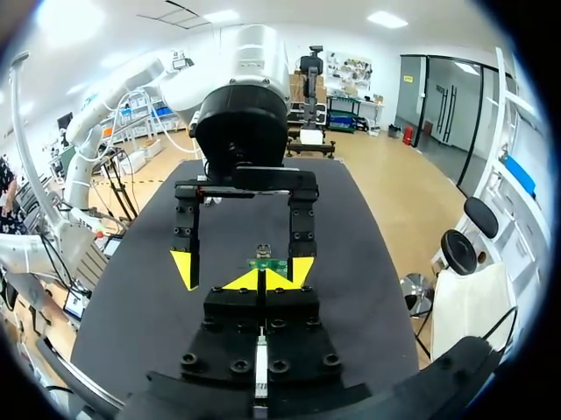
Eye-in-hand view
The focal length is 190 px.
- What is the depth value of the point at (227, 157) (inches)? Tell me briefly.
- 5.8 inches, roughly.
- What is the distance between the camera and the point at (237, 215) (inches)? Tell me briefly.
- Depth: 18.2 inches.
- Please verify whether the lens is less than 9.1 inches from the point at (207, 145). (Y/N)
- Y
